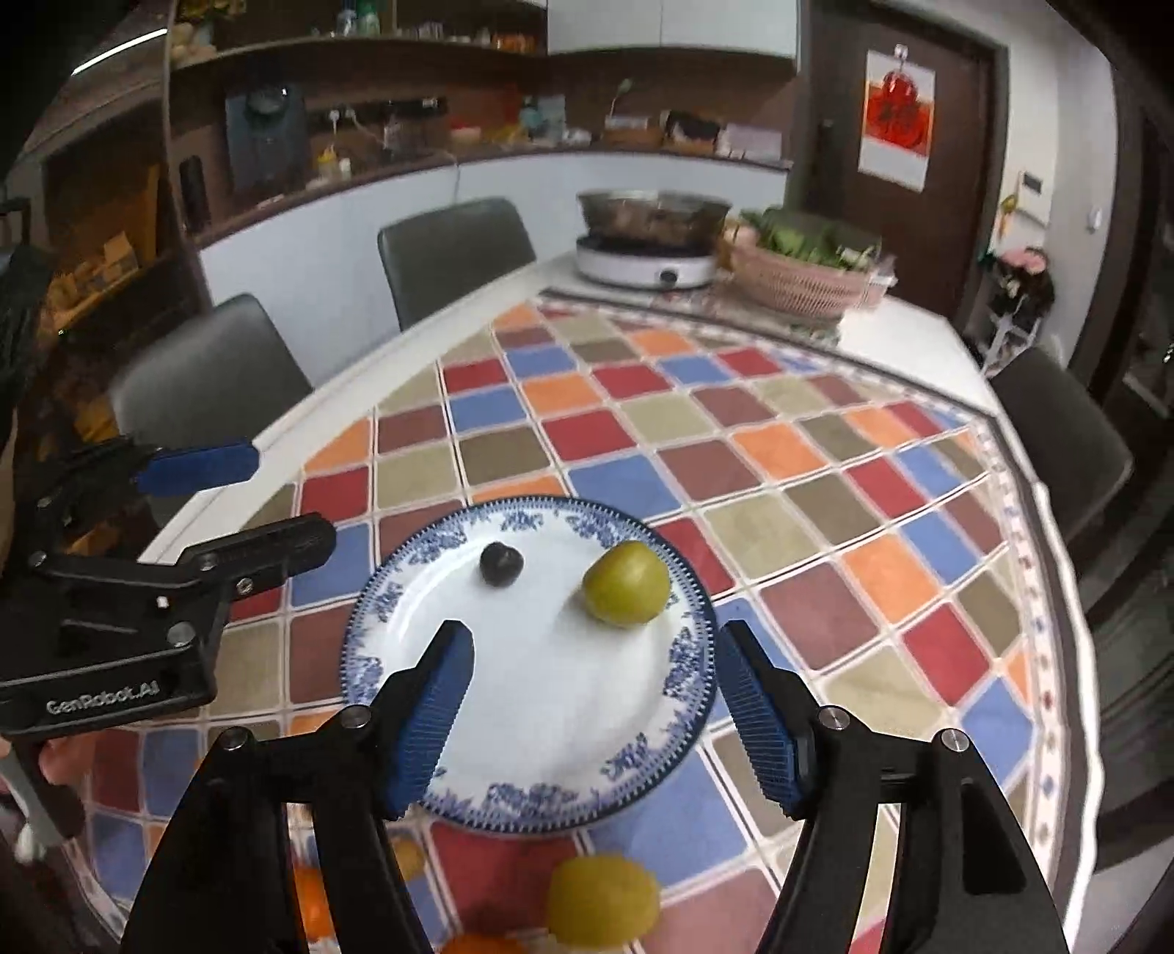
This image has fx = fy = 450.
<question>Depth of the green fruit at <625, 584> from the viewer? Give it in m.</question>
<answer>Close to 0.232m.</answer>
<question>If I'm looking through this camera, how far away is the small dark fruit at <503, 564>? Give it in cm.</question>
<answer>The depth is 26.7cm.</answer>
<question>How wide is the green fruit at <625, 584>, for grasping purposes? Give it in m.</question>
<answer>I'd say 0.046m.</answer>
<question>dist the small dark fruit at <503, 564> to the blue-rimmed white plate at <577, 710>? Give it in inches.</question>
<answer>The distance is about 3.8in.</answer>
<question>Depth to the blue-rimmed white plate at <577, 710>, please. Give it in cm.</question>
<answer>Somewhere near 22.1cm.</answer>
